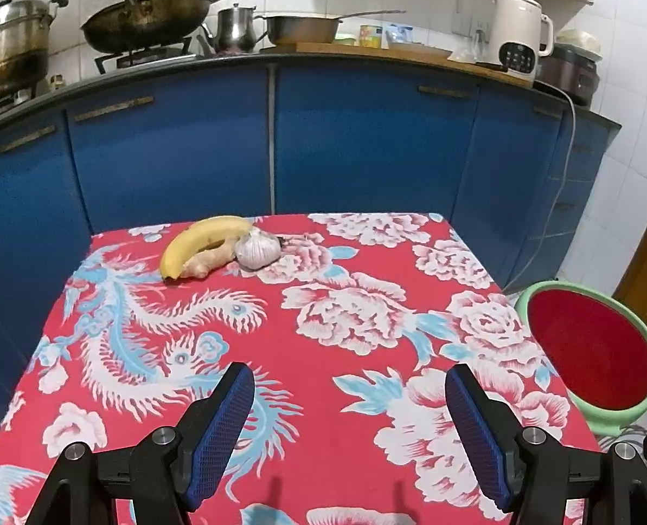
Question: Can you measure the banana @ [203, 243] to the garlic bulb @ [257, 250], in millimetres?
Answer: 84 mm

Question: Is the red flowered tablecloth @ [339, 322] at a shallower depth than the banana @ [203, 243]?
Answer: yes

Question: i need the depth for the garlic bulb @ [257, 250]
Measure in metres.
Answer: 0.375 m

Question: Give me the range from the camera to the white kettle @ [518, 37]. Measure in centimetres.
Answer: 67.5 cm

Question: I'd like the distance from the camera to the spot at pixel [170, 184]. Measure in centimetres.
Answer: 55.9 cm

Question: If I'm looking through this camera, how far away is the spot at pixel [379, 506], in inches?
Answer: 6.9 in

